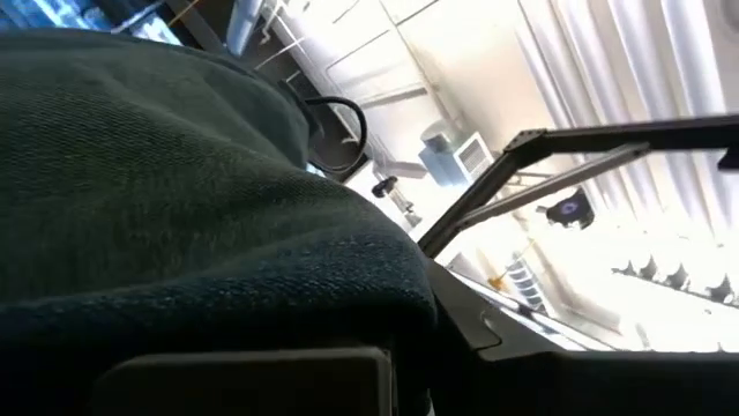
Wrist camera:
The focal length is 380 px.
1. Determine whether pixel (680, 139) is positioned at a distance of less than 30 cm from the camera. (yes/no)
No.
2. How far apart are pixel (589, 135) and pixel (560, 83) in real space, point to point? Answer in centimetres. Reply in plain English.
The segment joining pixel (589, 135) and pixel (560, 83) has a length of 109 cm.
3. How far does the camera sit from pixel (560, 83)? Answer in centimetres. Reply in plain English.
Measured from the camera, pixel (560, 83) is 149 cm away.
